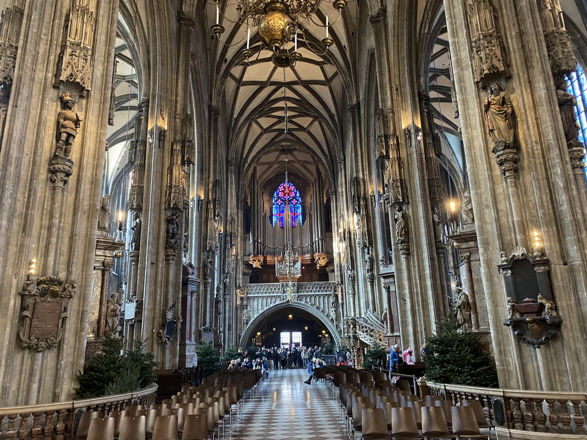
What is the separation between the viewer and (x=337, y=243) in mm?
31094

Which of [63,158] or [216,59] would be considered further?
[216,59]

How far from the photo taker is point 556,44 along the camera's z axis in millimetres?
7059

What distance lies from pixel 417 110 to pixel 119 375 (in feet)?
38.6

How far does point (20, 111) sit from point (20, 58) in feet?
3.29

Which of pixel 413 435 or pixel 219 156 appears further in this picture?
pixel 219 156

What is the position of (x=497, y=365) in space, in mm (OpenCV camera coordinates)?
(3255, 2321, 6723)

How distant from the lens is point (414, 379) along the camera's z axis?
31.5 feet

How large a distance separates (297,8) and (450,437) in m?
8.35

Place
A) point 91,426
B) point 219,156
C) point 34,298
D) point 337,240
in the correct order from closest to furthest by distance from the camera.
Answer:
point 91,426 → point 34,298 → point 219,156 → point 337,240

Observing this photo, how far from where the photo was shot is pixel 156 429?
4773 mm

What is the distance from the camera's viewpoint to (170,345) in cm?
1286

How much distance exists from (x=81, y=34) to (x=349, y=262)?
63.3 feet

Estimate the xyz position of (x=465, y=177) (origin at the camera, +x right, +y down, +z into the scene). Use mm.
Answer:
(10670, -2654, 26156)

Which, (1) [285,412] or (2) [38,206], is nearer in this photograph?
(2) [38,206]

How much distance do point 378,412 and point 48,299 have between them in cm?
519

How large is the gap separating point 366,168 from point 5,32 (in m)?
15.7

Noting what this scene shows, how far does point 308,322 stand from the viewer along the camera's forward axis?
119 ft

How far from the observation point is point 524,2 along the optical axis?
7320 mm

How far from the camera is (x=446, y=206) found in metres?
24.0

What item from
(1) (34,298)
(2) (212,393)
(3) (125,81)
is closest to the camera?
(1) (34,298)

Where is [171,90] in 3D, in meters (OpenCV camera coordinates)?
(-4.31, -4.55, 14.83)

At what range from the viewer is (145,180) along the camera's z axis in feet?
44.0
